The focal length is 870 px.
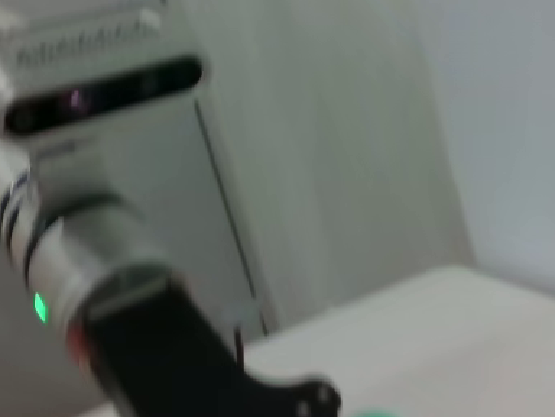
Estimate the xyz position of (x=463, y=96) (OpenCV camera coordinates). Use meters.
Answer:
(0.183, -0.110, 0.859)

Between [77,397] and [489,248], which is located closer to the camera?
[489,248]

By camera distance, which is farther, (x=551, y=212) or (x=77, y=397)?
(x=77, y=397)

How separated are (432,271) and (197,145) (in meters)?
1.076

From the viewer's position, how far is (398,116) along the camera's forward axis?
3.446 ft

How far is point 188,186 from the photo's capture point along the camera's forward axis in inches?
75.99

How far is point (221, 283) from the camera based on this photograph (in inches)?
78.58

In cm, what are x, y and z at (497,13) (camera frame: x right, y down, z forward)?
(19.4, -17.2, 76.8)

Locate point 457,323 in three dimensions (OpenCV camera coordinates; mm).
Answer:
(157, 100, 772)

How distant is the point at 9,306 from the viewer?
1.997 meters

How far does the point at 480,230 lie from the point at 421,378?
10.41 inches

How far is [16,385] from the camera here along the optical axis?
2056 millimetres

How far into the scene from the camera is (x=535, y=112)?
765mm

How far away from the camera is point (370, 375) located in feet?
2.348

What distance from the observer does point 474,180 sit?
2.920 feet

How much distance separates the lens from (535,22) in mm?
729

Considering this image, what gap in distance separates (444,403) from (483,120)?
0.306 meters

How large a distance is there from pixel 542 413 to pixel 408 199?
514 mm

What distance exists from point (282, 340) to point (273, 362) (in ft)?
0.143

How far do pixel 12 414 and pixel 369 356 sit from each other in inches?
60.49
